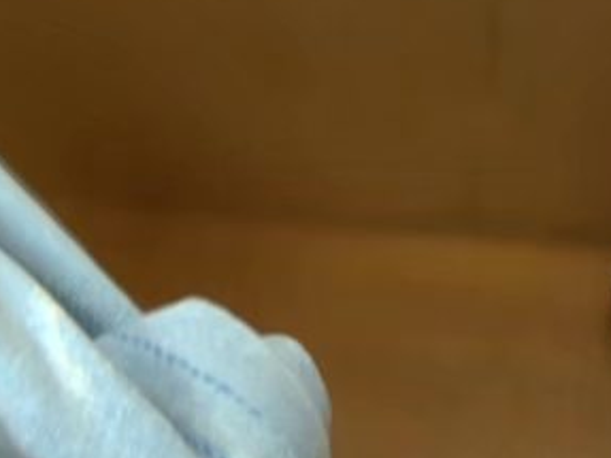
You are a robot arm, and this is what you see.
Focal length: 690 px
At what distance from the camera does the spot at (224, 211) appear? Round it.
About 0.72 meters.
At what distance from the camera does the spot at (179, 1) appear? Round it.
About 0.57 meters.
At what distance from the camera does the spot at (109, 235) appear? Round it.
About 0.71 meters.
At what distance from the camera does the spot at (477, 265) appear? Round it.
About 0.63 meters.
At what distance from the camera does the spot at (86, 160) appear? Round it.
About 0.72 meters.
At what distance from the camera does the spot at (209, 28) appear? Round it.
About 0.58 meters.
